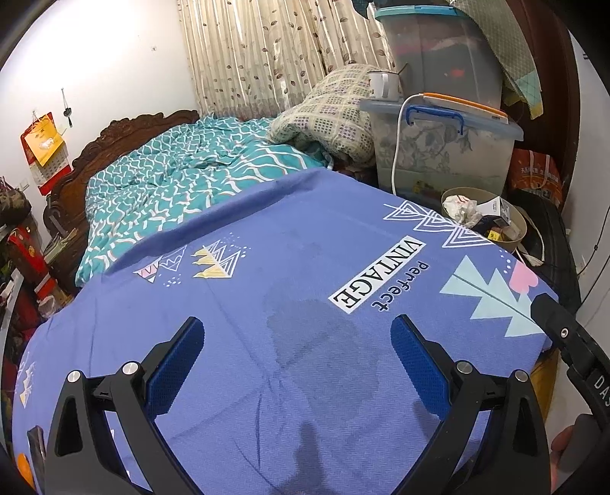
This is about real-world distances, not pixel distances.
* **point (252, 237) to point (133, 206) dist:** 82.1 cm
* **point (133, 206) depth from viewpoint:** 86.2 cm
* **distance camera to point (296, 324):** 25.5 cm
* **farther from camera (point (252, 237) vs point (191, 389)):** point (252, 237)
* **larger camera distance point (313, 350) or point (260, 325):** point (260, 325)
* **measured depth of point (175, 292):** 34.2 cm
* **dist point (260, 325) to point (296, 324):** 4.2 cm
